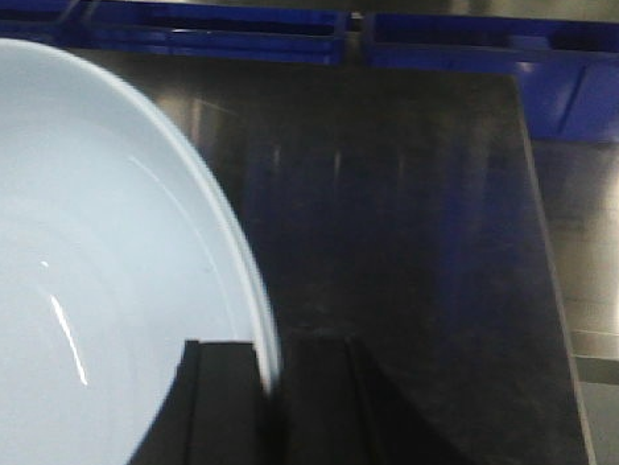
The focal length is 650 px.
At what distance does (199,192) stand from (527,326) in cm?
27.5

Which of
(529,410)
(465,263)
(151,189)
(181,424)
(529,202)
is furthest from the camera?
(529,202)

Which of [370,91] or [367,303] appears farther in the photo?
[370,91]

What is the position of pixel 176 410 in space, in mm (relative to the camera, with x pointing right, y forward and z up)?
(-19, 94, -25)

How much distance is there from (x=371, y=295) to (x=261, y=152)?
0.141 metres

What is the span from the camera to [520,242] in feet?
1.322

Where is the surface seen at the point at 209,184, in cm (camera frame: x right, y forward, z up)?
(-2.0, 12.9, 1.0)

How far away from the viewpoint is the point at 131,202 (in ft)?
0.506

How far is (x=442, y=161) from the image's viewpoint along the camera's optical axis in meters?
0.452

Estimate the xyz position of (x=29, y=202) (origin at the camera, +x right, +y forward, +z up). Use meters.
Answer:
(-0.073, 0.167, 0.008)

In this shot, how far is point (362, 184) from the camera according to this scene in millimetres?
435

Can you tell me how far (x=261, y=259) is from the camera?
1.269 ft

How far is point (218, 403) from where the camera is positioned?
95 mm

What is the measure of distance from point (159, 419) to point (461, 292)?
303mm

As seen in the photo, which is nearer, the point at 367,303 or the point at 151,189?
the point at 151,189

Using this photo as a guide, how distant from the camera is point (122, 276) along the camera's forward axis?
0.158 m

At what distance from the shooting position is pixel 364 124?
479 millimetres

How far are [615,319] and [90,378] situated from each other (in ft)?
2.821

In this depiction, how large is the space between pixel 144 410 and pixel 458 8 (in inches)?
16.66

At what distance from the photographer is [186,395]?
0.097 meters

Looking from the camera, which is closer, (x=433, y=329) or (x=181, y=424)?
(x=181, y=424)

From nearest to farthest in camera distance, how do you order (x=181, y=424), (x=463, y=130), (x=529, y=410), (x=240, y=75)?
1. (x=181, y=424)
2. (x=529, y=410)
3. (x=463, y=130)
4. (x=240, y=75)
